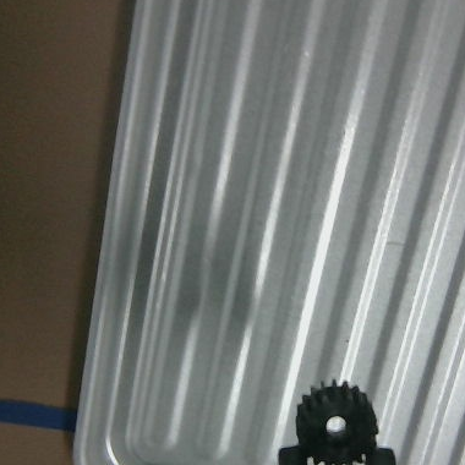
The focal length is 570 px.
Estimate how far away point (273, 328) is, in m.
0.21
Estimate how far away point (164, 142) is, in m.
0.20
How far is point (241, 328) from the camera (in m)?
0.21
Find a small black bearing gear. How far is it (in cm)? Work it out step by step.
Pixel: (335, 416)
Edge pixels: (298, 432), (374, 417)
Size in pixels = √((374 - 298)² + (432 - 417)²) = 77 px
Physical size ≈ 2.1 cm
Distance from the camera = focal length × physical size / size in pixels = 570 × 2.1 / 77 = 15.5 cm
